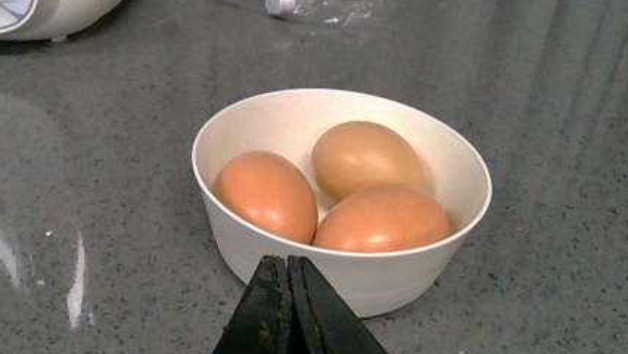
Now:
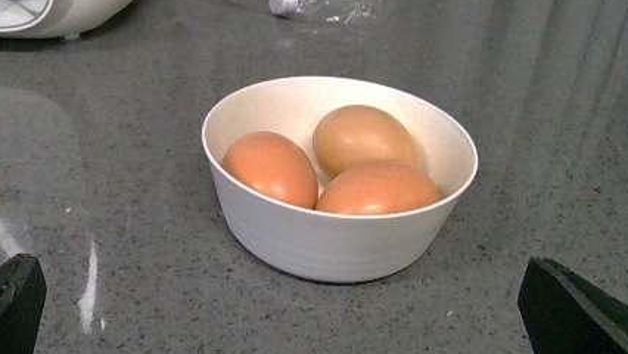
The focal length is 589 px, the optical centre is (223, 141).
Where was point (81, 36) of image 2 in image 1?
[68, 38]
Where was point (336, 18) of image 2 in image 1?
[335, 19]
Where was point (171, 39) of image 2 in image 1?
[163, 41]
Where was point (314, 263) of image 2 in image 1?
hidden
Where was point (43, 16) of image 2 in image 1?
[27, 18]
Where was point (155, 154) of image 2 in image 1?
[143, 169]
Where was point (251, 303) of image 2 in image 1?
hidden
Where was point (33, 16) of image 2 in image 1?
[16, 19]
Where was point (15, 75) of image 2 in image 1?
out of view
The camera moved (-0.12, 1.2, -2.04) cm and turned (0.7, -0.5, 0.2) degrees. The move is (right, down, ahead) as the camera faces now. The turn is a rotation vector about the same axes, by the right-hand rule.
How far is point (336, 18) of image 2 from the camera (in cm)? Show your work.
Same point in image 1: (335, 19)
Lens distortion: small
With the camera's turn undone = (335, 19) rotated by (-0.7, 0.5, -0.2) degrees = (340, 26)
Parallax in y = 26 - 18 = 8 px, too small to triangulate
Depth by eye ~ 52.7 cm
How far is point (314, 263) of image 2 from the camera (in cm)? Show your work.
Same point in image 1: hidden, so can't triangulate
Depth by eye ~ 23.3 cm
